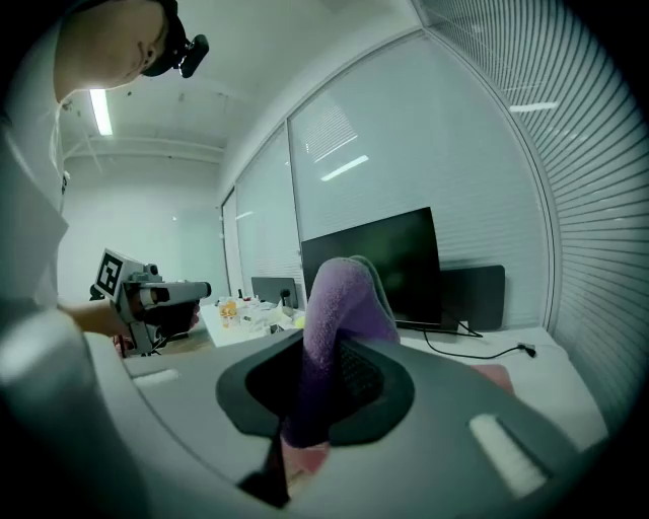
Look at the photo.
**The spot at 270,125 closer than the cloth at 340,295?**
No

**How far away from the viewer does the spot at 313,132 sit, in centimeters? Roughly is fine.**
95 centimeters

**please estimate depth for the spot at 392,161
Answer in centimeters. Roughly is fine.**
64 centimeters

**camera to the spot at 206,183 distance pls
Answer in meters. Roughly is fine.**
2.63 meters

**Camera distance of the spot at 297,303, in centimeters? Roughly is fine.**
115 centimeters

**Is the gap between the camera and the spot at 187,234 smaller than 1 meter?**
No

